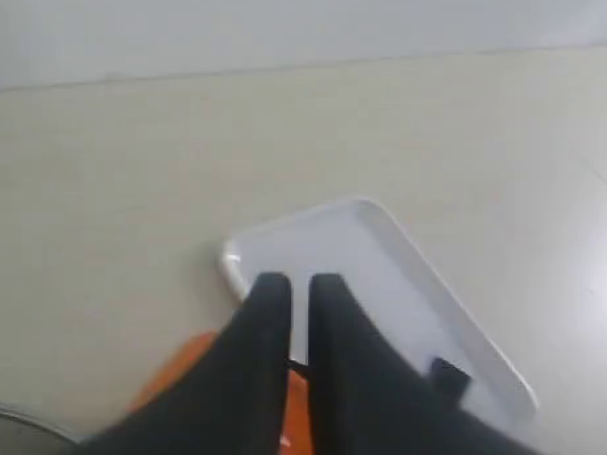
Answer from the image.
Prompt: How far are the white tray seen at (389,275) and the spot at (597,330) from each other? Answer in centimetres. Number only.
Response: 22.8

Prompt: Distance from camera: which is greater, the white tray seen at (389,275) or the spot at (452,151)?
Response: spot at (452,151)

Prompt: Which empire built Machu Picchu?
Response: Machu Picchu was built by the Inca Empire.

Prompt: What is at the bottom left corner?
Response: Part of a thin, curved, light-coloured rim

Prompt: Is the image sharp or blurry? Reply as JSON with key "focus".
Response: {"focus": "blurry"}

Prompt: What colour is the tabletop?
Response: The tabletop is a pale beige.

Prompt: what is distance of the spot at (113,75) to the camera
Answer in centimetres. Number only.
Response: 61.5

